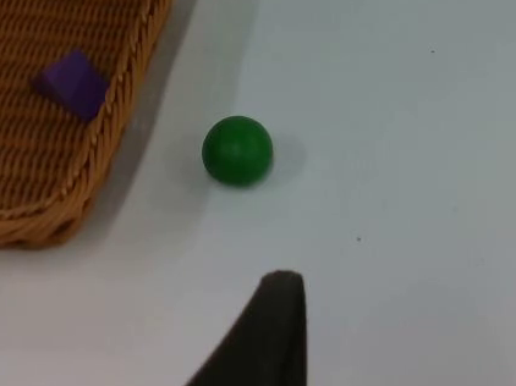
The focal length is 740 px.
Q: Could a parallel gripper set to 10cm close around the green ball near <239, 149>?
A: Yes.
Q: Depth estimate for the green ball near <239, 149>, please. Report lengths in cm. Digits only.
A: 44
